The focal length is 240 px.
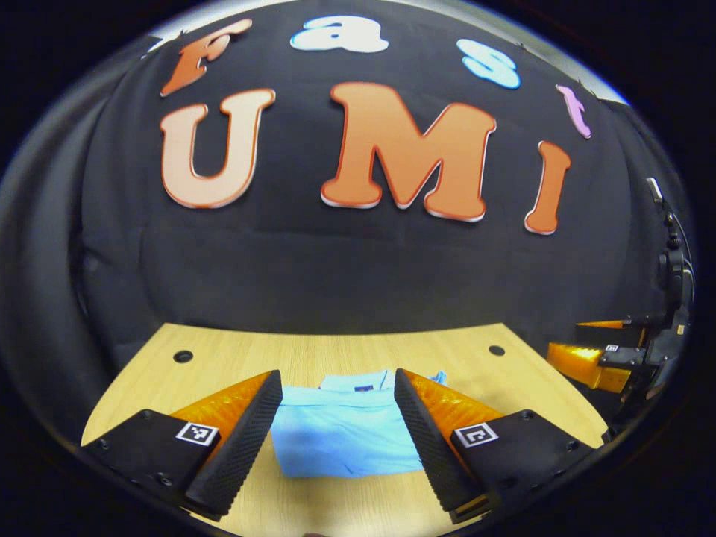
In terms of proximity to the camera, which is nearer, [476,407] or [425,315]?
[476,407]

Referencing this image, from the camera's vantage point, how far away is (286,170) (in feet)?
1.394

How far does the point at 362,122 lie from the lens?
1.299 feet

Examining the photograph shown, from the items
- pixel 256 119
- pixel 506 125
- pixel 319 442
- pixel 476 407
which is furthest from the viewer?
pixel 506 125

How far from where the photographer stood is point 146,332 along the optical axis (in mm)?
487

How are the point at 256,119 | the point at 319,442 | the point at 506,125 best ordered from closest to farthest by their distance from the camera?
1. the point at 319,442
2. the point at 256,119
3. the point at 506,125

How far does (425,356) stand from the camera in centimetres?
56.0

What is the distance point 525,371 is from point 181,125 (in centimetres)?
111.8

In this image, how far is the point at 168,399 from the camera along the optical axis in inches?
11.71

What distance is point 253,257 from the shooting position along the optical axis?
49.1cm

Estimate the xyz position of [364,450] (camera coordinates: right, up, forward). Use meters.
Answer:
(0.020, -0.340, 0.285)

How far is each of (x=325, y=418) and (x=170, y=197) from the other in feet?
2.077

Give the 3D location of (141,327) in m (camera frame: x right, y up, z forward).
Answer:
(-0.649, -0.203, 0.473)

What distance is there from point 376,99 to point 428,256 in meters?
0.415

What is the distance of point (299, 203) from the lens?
0.454 metres

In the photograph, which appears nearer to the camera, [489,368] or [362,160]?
[362,160]

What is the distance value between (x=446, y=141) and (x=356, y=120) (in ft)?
0.650

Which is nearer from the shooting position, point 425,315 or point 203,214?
point 203,214

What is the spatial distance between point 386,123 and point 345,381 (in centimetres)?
61.7

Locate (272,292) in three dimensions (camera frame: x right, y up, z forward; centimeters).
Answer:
(-20.2, -6.5, 53.7)

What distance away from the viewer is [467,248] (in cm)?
53.6

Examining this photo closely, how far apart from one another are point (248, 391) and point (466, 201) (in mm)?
547

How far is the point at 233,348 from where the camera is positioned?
521 mm
